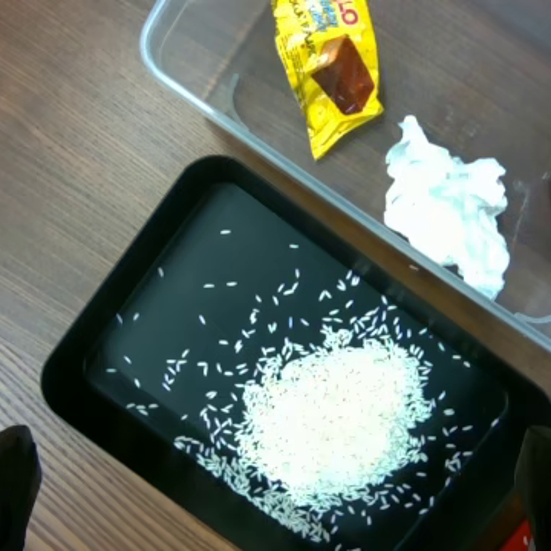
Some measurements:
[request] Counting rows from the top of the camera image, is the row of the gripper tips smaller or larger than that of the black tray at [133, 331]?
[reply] The row number is larger for the gripper tips.
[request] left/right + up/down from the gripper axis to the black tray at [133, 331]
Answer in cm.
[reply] To center the black tray at [133, 331] on the tool axis, the gripper moves 10.0 cm to the left and 10.8 cm down.
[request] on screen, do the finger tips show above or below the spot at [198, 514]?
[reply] In the camera image, the finger tips are above the spot at [198, 514].
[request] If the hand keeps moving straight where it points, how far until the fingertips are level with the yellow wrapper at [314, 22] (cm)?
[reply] About 23.4 cm.
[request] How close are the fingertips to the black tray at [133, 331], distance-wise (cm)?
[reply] That's about 25.9 cm.
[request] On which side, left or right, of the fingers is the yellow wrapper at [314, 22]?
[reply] Right, no doubt.
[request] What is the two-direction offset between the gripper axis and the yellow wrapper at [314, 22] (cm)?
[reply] Shift 1.7 cm to the right and 7.8 cm up.
